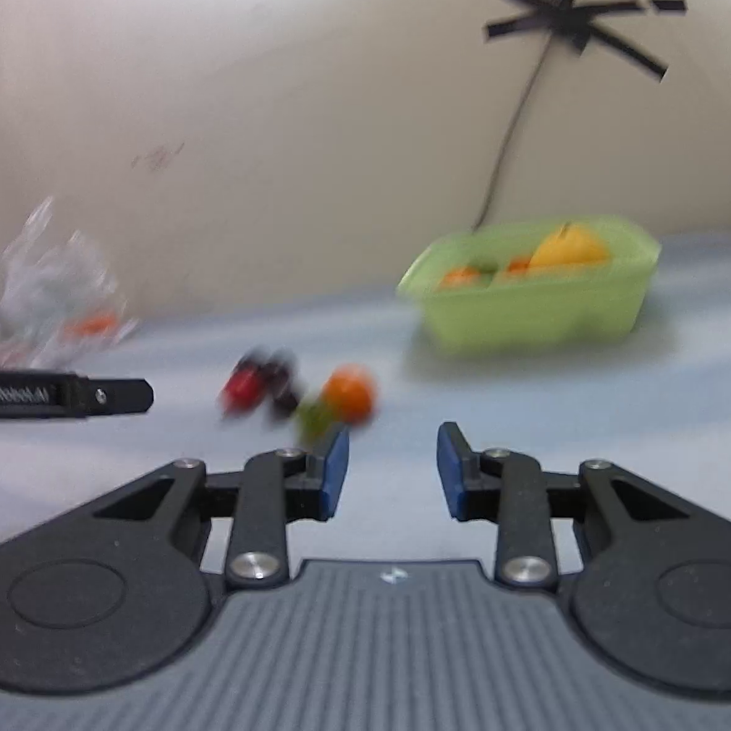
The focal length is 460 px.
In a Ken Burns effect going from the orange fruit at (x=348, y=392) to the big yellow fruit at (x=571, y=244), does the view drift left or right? right
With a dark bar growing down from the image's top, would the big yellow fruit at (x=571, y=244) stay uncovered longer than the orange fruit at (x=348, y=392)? no
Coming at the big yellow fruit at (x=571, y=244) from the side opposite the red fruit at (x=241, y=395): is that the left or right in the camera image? right
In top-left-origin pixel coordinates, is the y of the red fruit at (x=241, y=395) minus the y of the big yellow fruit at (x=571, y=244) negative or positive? positive
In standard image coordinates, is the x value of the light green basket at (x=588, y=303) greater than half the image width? yes
